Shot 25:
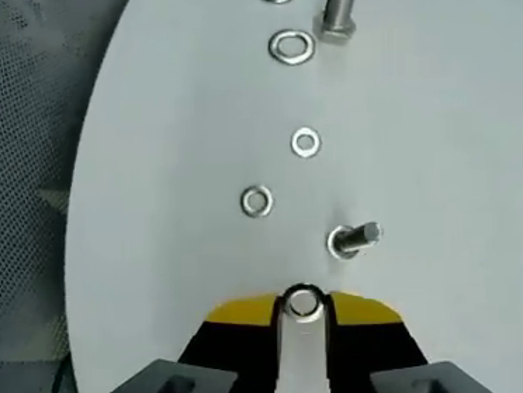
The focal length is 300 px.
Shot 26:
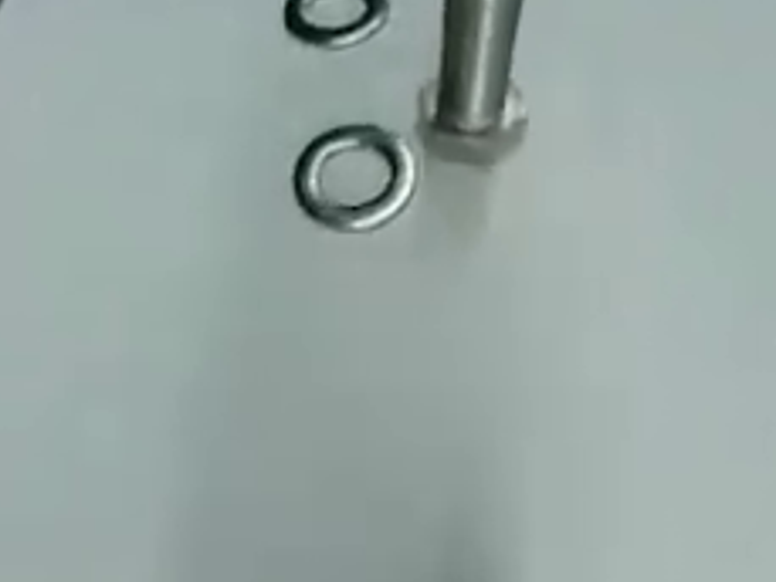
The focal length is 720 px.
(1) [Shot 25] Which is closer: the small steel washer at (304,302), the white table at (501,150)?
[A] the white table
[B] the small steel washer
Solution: B
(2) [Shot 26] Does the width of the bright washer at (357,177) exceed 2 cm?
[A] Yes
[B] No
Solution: A
